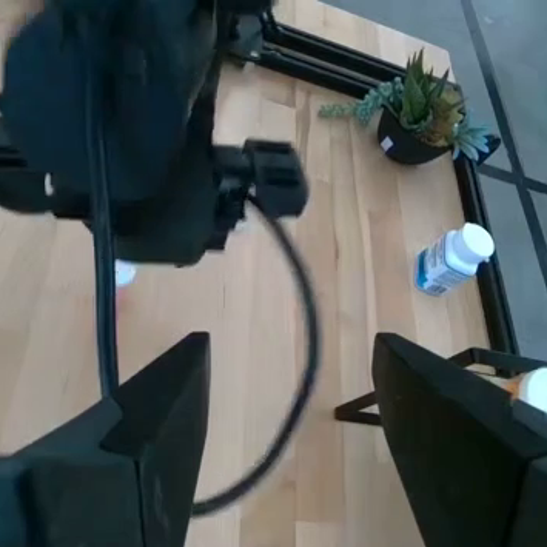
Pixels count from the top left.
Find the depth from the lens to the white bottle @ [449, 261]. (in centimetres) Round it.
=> It's 52 cm away.
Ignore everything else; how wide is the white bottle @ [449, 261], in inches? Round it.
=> About 2 in across.
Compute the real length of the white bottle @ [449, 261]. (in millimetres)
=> Around 91 mm, longest side.
